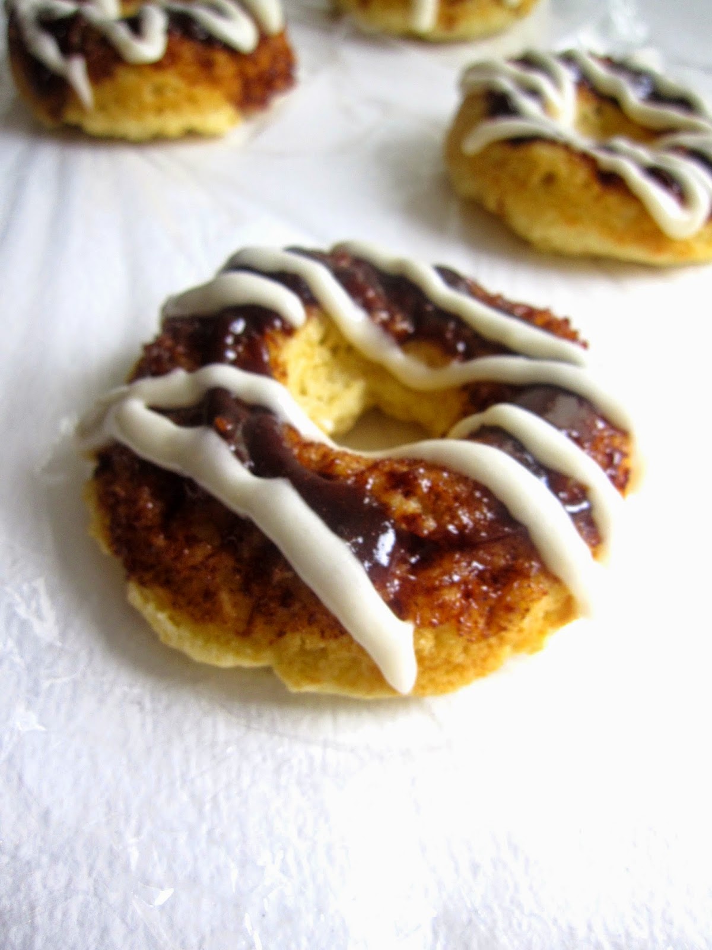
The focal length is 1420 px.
For my lab report, what is the width of the baked doughnut at (334, 509) (cm)? Reply in plain English.
=> Probably around 7.8 cm.
How far into the scene is the baked doughnut at (334, 509), counting from the camera (cm)? Reply in plain English.
=> It's 19.8 cm away.
